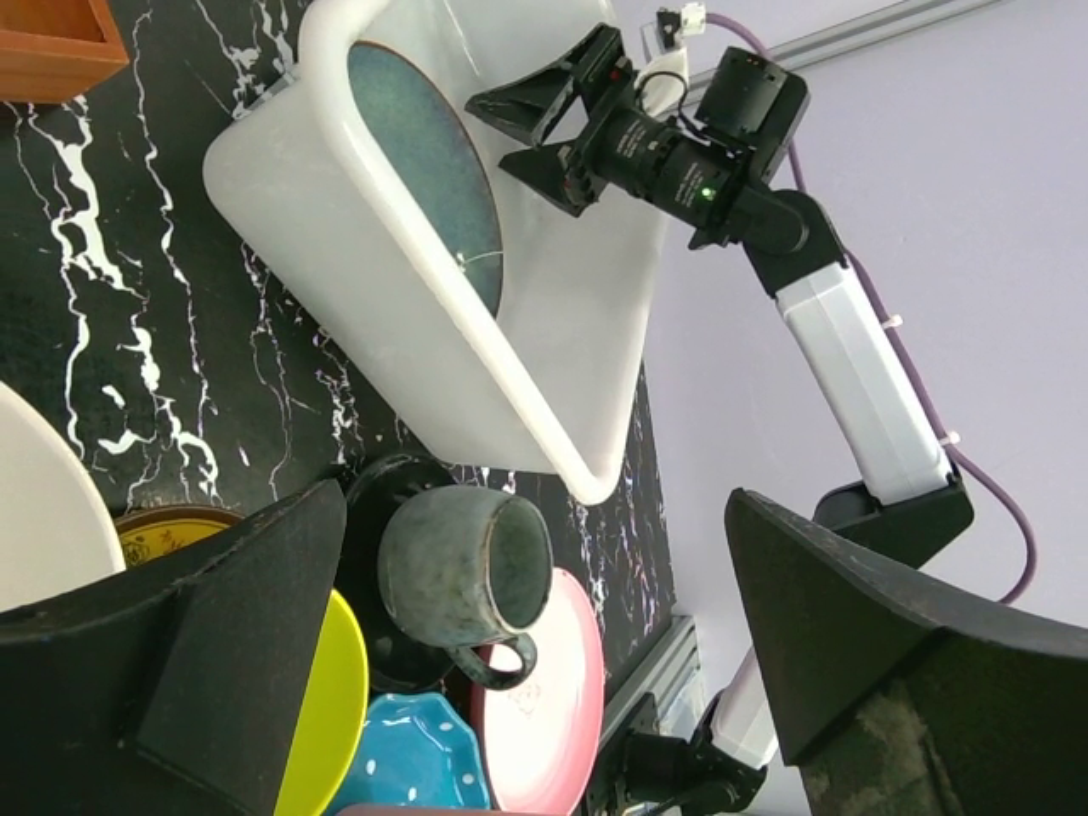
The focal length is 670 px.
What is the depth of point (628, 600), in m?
0.761
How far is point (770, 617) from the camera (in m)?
0.120
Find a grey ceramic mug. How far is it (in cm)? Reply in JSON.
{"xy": [466, 551], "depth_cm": 35.7}
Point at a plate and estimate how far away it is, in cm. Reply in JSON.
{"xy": [538, 730], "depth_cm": 54.4}
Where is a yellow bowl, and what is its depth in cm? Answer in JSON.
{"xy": [334, 704], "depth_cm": 31.3}
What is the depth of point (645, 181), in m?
0.498
